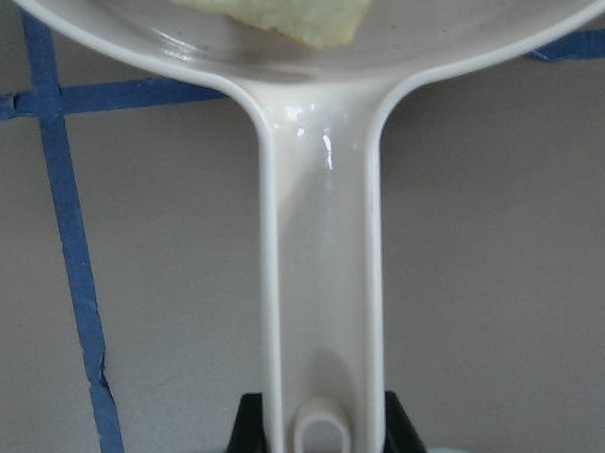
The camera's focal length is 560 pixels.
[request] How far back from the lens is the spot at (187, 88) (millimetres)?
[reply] 208 mm
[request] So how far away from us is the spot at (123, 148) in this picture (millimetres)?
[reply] 212 mm
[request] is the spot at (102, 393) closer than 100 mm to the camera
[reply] no
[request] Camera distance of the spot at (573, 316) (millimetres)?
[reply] 233 mm
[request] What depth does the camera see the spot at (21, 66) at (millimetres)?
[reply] 204 mm
